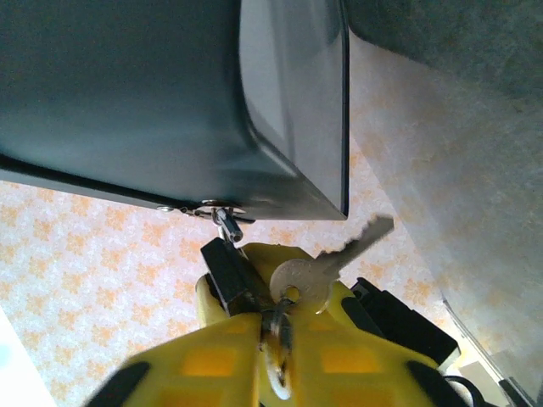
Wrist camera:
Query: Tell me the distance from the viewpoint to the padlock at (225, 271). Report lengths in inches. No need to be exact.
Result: Roughly 4 inches.
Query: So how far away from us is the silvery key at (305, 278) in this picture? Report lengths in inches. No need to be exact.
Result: Close to 4 inches.
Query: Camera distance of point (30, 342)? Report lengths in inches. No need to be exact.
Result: I'd estimate 32 inches.
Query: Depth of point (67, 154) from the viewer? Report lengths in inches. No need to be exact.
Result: It's roughly 3 inches from the lens.
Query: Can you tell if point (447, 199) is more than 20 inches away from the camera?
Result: No
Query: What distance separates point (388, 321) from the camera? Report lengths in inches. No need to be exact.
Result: The depth is 6 inches.
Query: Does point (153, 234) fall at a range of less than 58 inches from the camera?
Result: Yes
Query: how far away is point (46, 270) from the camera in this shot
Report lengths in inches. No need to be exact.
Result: 31 inches or so.
